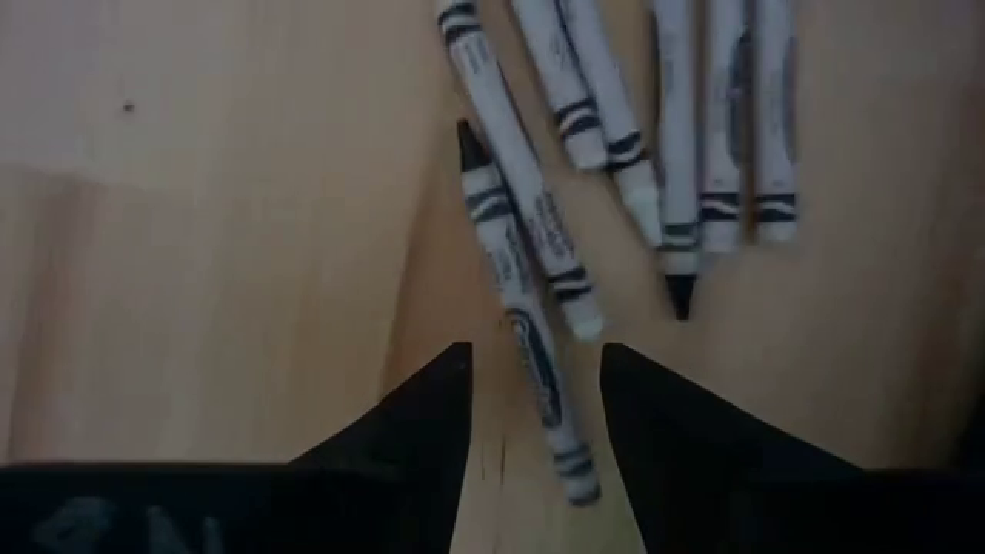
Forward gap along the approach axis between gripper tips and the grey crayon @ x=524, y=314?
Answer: about 0.7 centimeters
